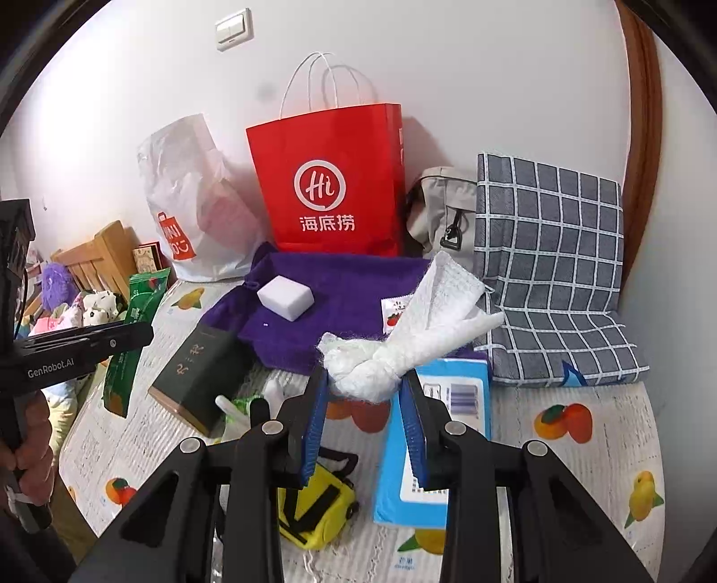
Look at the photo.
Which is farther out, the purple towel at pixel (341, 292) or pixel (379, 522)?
the purple towel at pixel (341, 292)

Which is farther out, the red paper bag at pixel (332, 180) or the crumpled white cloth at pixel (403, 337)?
the red paper bag

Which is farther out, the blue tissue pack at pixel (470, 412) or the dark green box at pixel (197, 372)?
the dark green box

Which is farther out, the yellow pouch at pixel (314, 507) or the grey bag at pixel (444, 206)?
the grey bag

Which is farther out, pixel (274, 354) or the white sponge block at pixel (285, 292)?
the white sponge block at pixel (285, 292)

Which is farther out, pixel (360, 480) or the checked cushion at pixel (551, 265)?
the checked cushion at pixel (551, 265)

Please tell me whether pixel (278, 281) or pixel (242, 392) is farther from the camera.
pixel (278, 281)

